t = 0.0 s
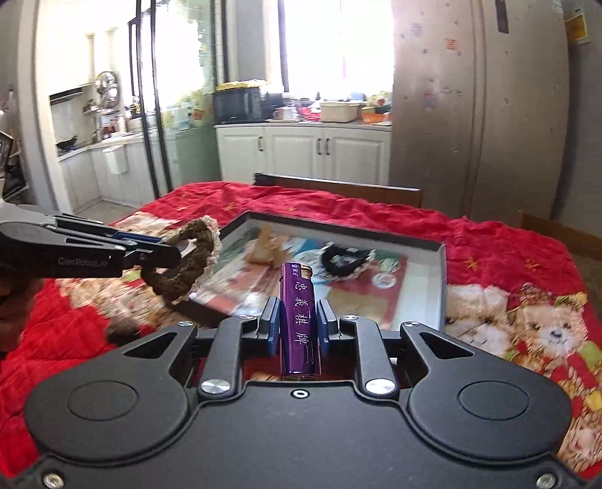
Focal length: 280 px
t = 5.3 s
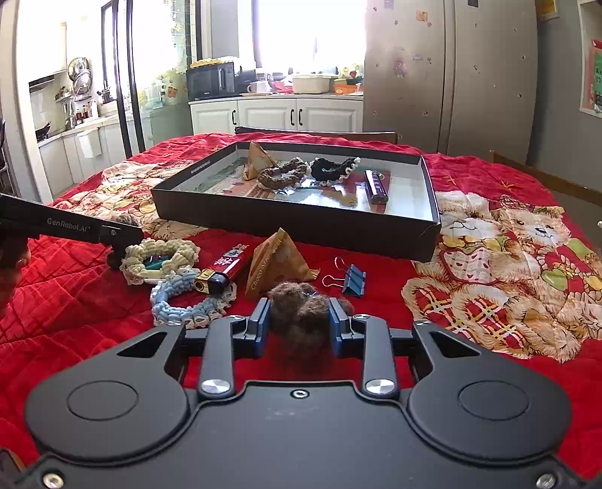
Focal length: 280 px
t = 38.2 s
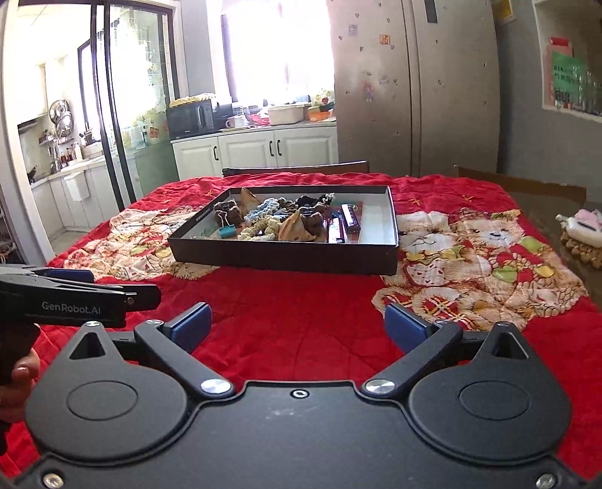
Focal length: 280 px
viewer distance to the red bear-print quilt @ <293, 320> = 28 centimetres.
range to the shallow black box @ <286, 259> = 35 centimetres.
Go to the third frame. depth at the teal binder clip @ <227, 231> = 44 centimetres.
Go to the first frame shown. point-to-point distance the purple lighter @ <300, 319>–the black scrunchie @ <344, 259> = 26 centimetres.
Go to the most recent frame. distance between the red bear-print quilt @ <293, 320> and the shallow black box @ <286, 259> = 9 centimetres.
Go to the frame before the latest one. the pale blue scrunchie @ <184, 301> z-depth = 20 centimetres.
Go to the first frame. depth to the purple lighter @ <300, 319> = 13 centimetres.
